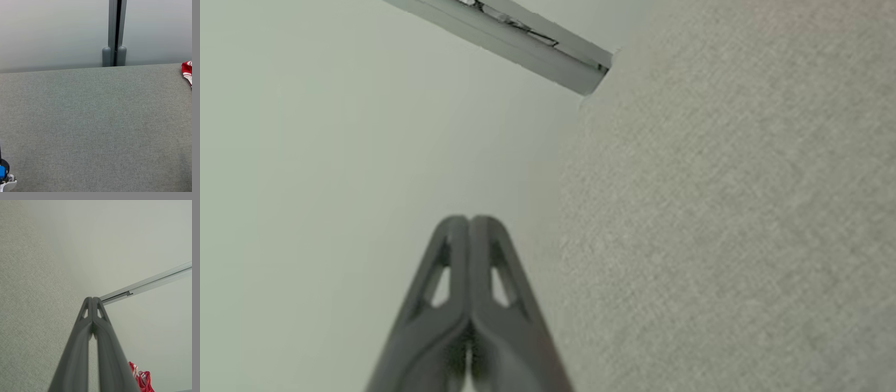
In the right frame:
**i need the depth for the spot at pixel 330,50**
657 mm.

**The spot at pixel 836,43 from the spot at pixel 246,126, distance?**
688 mm.

**Could you figure out which of the spot at pixel 758,276 and the spot at pixel 247,26 is farther away?**
The spot at pixel 247,26.

**340 mm: is the spot at pixel 836,43 farther than that from the camera?**
Nope.

